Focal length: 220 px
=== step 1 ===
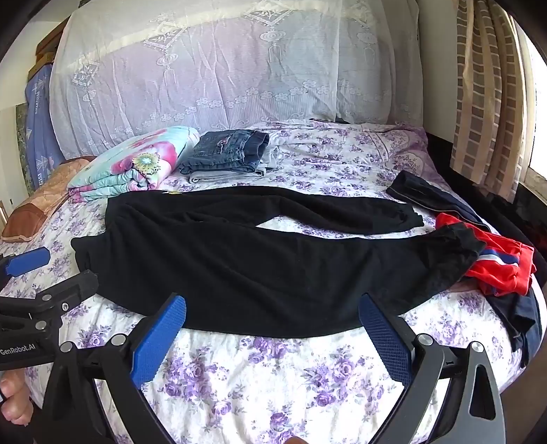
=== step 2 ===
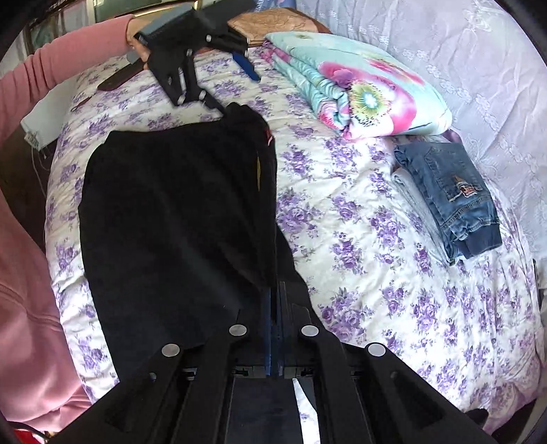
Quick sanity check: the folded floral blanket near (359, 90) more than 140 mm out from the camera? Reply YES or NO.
YES

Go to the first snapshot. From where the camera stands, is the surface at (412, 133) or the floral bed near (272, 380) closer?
floral bed near (272, 380)

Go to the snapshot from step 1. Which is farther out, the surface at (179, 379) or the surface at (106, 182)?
surface at (106, 182)

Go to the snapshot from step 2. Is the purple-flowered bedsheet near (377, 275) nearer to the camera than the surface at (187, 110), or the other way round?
purple-flowered bedsheet near (377, 275)

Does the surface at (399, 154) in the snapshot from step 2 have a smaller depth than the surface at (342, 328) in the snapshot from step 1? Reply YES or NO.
NO

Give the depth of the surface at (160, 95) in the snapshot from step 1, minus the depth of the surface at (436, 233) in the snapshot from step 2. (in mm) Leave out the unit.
401

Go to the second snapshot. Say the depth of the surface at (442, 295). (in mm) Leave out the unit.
290

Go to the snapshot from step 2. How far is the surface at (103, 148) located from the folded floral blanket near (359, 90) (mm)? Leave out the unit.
464

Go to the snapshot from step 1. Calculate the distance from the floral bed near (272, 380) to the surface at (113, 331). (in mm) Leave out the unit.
226

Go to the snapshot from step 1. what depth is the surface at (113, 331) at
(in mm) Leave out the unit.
210

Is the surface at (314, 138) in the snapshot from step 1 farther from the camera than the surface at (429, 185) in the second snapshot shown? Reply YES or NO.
YES

